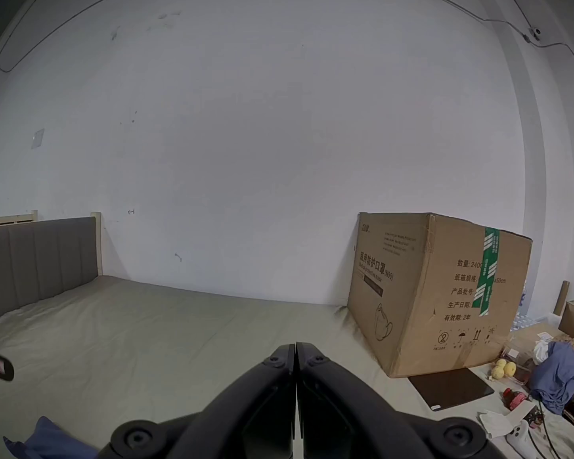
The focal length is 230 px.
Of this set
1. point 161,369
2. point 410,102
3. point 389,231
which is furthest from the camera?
point 410,102

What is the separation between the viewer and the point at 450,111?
103.8cm

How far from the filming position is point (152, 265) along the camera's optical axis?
112.8 centimetres

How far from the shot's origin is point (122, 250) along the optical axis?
1.12 metres

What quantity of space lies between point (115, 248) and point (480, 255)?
5.685 feet

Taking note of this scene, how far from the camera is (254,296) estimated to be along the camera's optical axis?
3.731 ft

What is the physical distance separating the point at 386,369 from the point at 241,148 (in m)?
1.13

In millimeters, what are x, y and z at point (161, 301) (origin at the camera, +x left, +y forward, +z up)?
(587, 911, -319)

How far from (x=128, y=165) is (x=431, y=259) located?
150.6cm

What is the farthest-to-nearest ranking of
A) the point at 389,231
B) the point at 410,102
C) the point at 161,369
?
1. the point at 410,102
2. the point at 389,231
3. the point at 161,369

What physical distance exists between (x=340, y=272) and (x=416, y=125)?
0.94 meters

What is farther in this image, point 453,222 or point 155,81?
point 155,81

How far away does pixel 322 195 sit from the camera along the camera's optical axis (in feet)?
3.61

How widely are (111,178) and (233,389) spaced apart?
1522mm

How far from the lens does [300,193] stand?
3.610ft

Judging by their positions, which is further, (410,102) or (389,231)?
(410,102)

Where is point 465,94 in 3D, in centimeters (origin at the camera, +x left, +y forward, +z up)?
(-117.4, 102.0, 95.0)

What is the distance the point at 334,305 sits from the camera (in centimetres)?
113.4

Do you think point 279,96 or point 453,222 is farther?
point 279,96

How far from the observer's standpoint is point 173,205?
110.8 centimetres

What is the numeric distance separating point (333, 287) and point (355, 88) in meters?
1.09

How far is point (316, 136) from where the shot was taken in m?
1.08

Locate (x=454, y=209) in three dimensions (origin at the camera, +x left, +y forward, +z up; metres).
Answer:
(-0.982, 1.087, 0.141)
